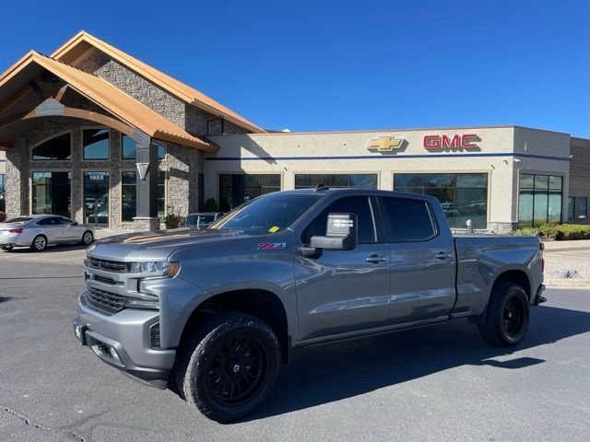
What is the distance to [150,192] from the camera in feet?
73.3

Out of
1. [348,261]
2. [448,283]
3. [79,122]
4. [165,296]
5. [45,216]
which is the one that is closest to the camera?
[165,296]

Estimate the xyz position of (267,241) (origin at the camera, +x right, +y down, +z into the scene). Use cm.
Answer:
(-23, 18, 430)

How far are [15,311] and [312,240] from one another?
5803mm

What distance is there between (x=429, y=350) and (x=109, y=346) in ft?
12.6

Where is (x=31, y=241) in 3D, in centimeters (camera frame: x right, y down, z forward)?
(-946, 75, 1827)

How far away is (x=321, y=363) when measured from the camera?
5.60 metres

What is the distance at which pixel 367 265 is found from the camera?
4816mm

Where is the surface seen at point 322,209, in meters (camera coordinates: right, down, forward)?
(0.25, -0.11, 4.75)

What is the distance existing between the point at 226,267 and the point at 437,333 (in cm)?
406

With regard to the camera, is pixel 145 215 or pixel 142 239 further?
pixel 145 215

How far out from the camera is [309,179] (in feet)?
90.8

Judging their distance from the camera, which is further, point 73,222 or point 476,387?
point 73,222

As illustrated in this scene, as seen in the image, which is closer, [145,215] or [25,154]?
[145,215]

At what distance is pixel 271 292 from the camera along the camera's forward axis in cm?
425

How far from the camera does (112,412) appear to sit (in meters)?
4.09

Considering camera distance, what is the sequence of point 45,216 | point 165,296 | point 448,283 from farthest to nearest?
point 45,216 > point 448,283 > point 165,296

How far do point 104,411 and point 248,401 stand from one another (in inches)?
46.0

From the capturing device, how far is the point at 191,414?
4.11m

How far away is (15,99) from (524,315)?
26607mm

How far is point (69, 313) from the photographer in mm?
7777

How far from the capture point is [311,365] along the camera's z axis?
5.53 metres

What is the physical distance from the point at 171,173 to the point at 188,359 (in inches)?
930
